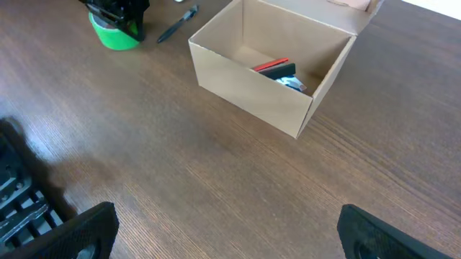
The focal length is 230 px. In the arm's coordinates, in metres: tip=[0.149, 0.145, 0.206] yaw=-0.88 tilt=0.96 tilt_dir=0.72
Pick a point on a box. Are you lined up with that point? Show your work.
Box: pixel (261, 31)
Where the gripper would land if lowered straight down: (236, 248)
Offset right in the image: about 0.049 m
Offset up in the image: about 0.337 m
Image right, in the arm's axes = (cos(yaw), sin(yaw)) = (cos(-0.88), sin(-0.88)) = (0.637, -0.771)
Image up, in the arm's axes = (-sin(yaw), cos(yaw)) = (0.771, 0.637)
Move = offset right * image right + offset up * image up = 0.049 * (0.637, -0.771) + 0.337 * (0.771, 0.637) = (0.291, 0.177) m
Target = tip + move = (0.149, 0.145) + (0.291, 0.177) = (0.440, 0.322) m
Length of the move = sqrt(0.291^2 + 0.177^2) = 0.341 m
Lined up (within 0.02 m)? 0.341 >= 0.02, so no
